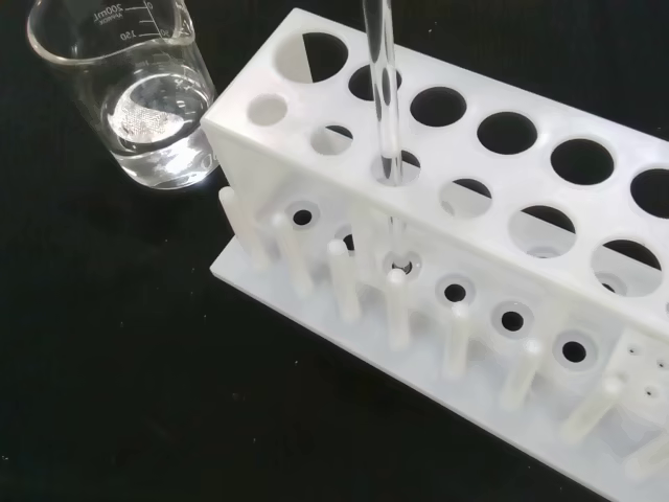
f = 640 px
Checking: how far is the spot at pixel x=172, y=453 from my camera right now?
28.4 centimeters.
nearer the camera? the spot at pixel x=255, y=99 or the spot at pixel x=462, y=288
The spot at pixel x=255, y=99.
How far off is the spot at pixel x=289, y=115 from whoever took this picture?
25.2 centimeters.
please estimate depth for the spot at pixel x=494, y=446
26.9 centimeters.
